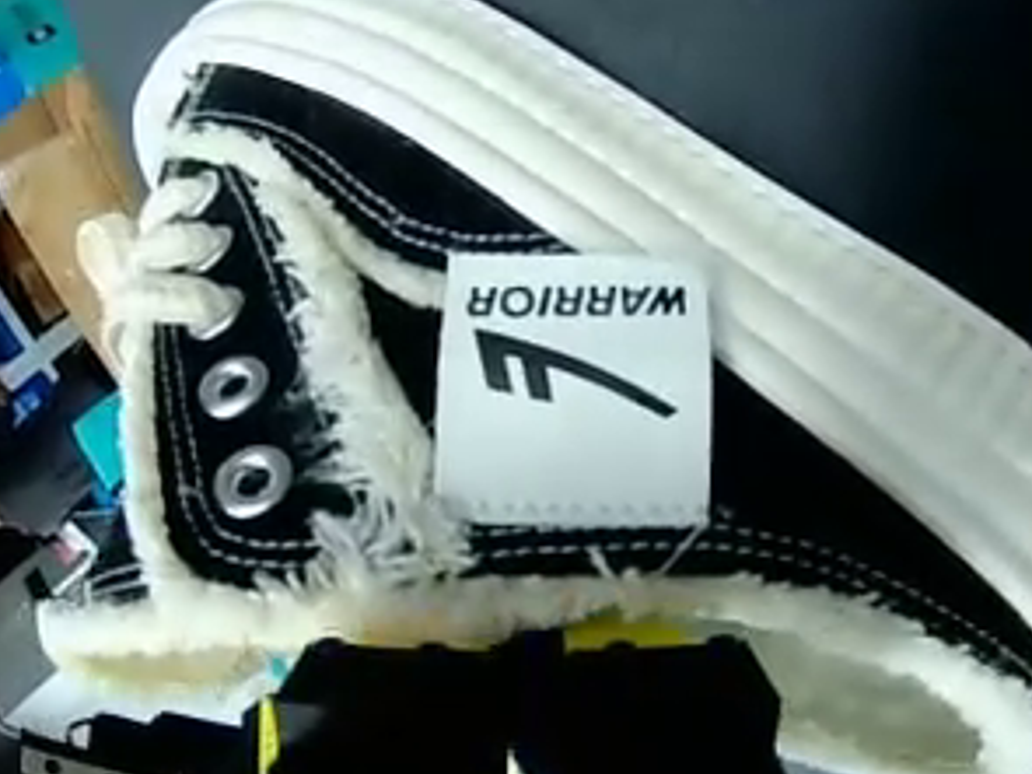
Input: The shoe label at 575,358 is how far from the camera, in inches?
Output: 4
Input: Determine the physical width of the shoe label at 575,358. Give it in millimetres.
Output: 34
